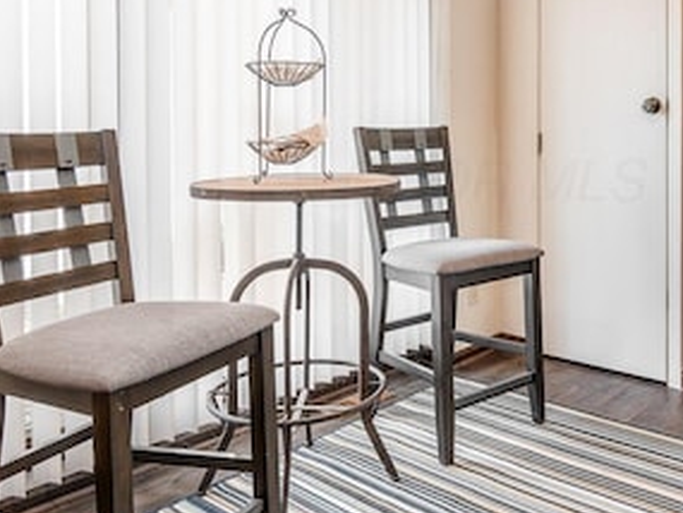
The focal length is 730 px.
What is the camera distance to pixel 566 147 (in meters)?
3.19

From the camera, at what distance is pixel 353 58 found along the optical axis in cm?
292

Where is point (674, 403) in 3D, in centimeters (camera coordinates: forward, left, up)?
(272, -131, -58)

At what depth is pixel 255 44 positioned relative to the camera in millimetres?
2607

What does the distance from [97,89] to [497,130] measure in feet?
6.29

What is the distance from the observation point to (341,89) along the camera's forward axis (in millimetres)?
2893

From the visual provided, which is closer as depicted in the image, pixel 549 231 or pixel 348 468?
pixel 348 468

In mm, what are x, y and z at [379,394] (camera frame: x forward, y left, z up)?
(2132, -125, -384)

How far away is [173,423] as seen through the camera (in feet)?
8.55

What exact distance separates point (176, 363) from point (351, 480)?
0.98 meters

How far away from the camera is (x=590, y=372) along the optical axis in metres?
3.16

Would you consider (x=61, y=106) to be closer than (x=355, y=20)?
Yes

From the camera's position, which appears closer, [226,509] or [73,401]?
[73,401]

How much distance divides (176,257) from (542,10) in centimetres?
197

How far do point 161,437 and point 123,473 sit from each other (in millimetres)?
1183

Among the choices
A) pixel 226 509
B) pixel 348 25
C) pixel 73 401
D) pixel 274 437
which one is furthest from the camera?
pixel 348 25

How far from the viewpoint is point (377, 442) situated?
87.8 inches

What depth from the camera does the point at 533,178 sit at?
335cm

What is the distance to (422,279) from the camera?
2.31m

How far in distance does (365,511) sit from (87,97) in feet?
4.62

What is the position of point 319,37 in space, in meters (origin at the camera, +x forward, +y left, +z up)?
(2.80, 0.07, 0.85)

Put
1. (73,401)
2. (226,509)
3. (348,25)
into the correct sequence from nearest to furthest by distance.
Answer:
(73,401) → (226,509) → (348,25)

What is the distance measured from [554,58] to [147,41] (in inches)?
69.9
